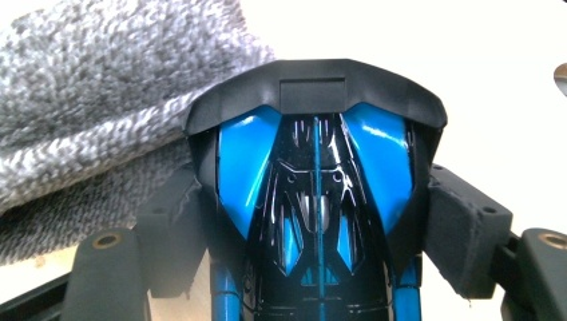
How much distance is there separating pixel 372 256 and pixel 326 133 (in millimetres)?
35

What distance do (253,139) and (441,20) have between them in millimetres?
261

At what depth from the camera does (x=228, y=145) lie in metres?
0.07

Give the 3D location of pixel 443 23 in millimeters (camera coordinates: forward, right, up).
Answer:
(252, 140, 120)

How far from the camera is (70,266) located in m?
0.16

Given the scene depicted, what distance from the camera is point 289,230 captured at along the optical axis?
0.252ft

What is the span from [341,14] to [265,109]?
0.741 ft

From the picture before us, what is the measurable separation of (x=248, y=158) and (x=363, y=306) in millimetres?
50

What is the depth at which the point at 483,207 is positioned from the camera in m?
0.07

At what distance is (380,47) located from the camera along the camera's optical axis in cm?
23.9

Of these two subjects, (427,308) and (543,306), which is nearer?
(543,306)

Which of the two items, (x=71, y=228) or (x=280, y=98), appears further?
(x=71, y=228)

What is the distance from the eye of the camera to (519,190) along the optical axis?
0.18 meters

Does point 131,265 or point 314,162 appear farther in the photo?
point 314,162

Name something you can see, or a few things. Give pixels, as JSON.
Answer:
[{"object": "sock", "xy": [87, 100]}]

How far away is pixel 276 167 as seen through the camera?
7.7cm

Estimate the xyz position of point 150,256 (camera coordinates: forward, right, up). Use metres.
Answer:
(0.063, -0.029, -0.021)

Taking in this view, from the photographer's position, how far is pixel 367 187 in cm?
7.5
